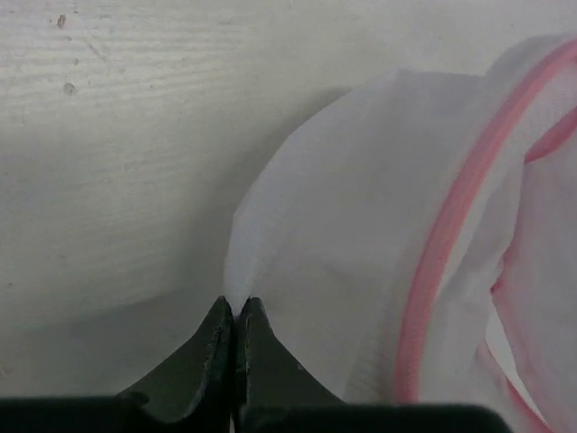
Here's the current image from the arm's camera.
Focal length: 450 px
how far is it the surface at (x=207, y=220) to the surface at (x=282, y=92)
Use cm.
5.6 cm
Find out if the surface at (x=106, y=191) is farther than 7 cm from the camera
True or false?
true
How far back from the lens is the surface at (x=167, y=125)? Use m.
0.149 m
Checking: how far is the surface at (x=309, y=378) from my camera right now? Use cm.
8.4 cm
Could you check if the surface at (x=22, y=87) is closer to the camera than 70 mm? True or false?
false
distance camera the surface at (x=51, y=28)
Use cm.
12.7 cm
